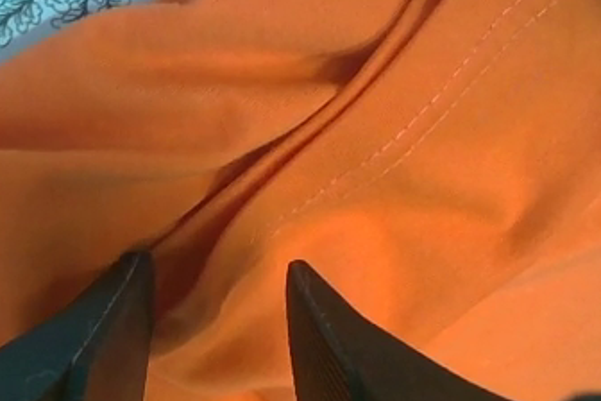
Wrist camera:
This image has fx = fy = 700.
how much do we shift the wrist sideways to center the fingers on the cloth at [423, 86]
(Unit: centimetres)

Right: 4.3 cm.

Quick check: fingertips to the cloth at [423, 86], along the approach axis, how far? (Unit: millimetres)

Approx. 26 mm.

